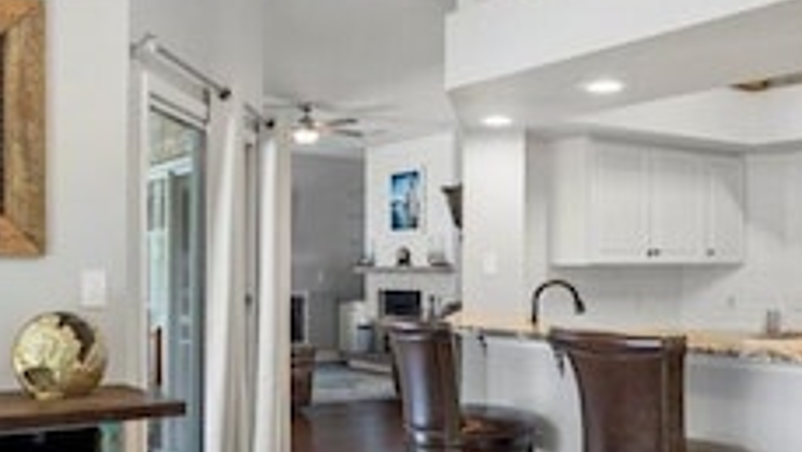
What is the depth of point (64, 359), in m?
2.809
